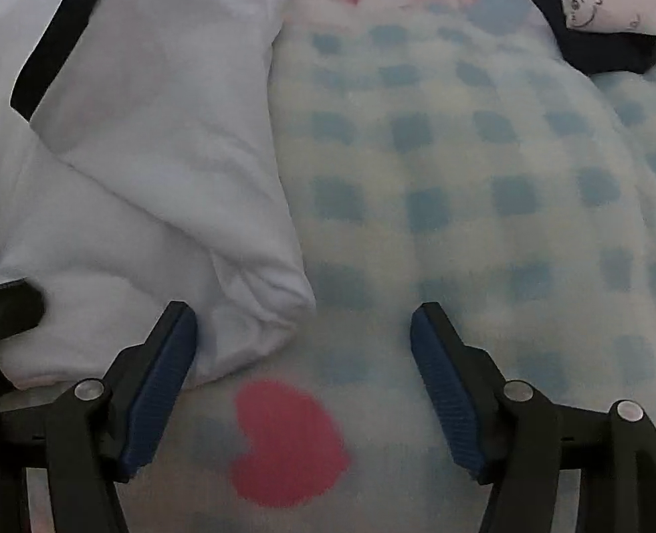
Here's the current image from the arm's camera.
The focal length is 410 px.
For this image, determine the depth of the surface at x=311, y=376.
Around 103 millimeters.
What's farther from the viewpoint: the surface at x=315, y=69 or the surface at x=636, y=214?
The surface at x=315, y=69 is deeper.
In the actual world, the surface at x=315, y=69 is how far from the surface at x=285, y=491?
146 millimeters or so.
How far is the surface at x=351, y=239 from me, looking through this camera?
About 116 millimeters from the camera.
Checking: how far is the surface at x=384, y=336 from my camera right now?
That's 105 millimeters.
